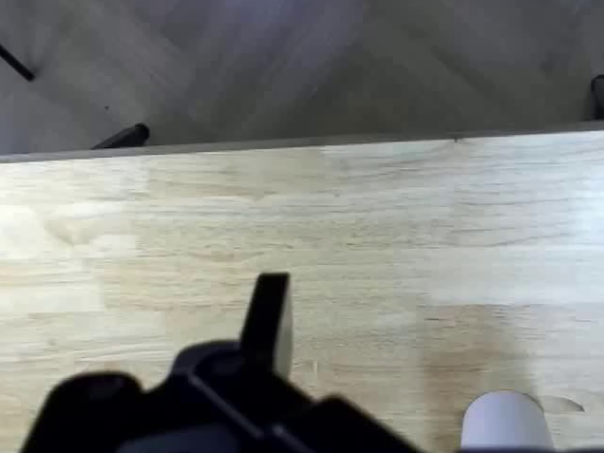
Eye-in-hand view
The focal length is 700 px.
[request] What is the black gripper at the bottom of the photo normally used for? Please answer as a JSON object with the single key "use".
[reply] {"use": "grasping and moving objects"}
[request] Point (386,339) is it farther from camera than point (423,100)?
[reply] No
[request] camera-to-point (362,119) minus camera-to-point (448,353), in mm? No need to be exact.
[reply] 789mm
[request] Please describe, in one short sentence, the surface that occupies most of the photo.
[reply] The surface is a light-coloured wooden tabletop with visible grain.
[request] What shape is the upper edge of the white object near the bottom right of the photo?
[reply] Rounded, like an arch
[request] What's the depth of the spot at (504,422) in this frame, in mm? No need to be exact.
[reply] 545mm
